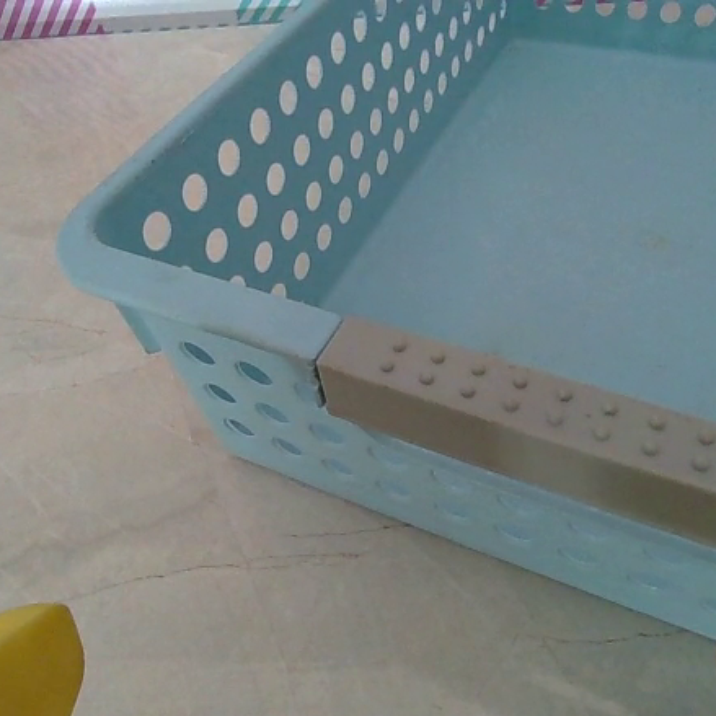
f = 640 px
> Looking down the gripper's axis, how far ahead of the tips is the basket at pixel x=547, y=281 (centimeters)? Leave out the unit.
14.5
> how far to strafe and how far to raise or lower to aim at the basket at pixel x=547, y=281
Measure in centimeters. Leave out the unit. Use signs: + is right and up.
(+5.2, +1.0)
